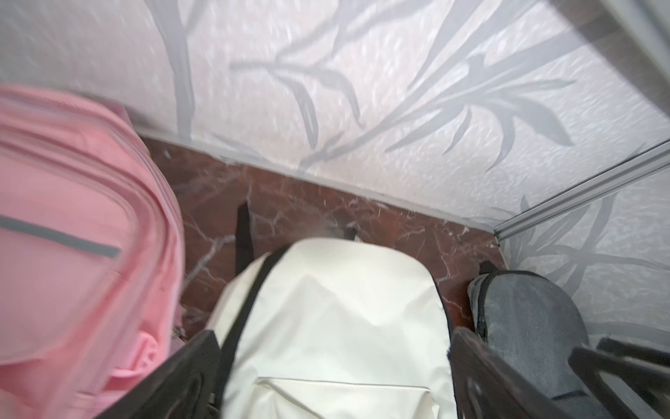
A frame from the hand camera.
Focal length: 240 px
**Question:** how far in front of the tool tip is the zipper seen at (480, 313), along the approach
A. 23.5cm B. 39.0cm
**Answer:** A

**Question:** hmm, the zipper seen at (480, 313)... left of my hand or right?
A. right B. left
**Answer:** A

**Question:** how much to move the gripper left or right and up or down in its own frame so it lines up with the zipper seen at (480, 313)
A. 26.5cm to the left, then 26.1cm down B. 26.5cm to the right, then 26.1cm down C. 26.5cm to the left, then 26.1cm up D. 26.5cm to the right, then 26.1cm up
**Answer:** B

